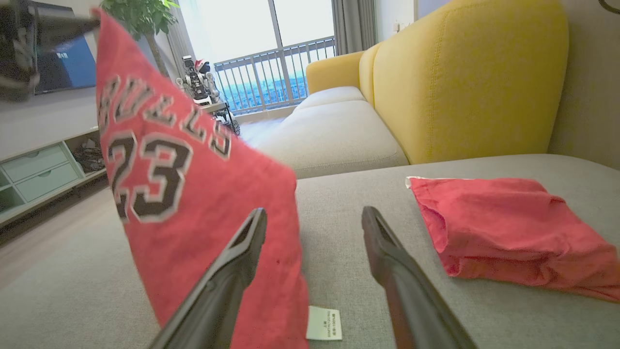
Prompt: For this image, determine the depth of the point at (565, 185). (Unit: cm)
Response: 33.1 cm

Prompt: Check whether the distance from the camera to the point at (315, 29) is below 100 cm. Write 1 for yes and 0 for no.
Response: 0

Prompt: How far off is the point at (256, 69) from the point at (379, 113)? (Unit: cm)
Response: 339.0 cm

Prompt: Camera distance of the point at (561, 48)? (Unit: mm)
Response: 461 mm

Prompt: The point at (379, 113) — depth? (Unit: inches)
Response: 49.0 in

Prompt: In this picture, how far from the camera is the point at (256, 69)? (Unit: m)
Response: 3.929 m

